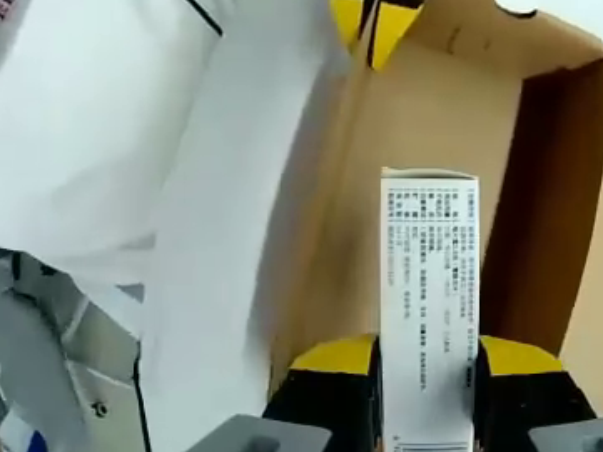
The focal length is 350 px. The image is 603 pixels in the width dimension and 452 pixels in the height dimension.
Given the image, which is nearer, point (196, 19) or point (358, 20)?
point (358, 20)

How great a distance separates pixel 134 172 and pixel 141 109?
5.0 centimetres

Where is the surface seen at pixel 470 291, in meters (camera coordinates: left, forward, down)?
(-0.044, 0.086, 0.019)

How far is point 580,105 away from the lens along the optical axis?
16.9 cm

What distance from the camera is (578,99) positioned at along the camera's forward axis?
0.172m

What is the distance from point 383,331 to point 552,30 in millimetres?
203

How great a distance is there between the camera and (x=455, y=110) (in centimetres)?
23.7

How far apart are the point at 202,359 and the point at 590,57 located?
0.369 m

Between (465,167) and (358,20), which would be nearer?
(358,20)

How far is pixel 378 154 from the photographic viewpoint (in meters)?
0.247

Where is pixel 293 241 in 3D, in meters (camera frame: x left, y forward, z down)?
(0.006, 0.259, 0.011)

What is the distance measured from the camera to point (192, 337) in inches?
10.79

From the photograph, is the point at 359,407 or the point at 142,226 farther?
the point at 142,226

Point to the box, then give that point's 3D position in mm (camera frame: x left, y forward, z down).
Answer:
(588, 207), at (-160, 150, -6)

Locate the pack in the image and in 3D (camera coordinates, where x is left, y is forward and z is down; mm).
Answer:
(430, 307), at (-34, 89, 23)

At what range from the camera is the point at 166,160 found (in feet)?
0.891

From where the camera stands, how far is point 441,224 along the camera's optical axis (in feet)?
0.293

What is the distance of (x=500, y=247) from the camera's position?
9.23 inches

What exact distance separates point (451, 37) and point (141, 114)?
0.243 metres
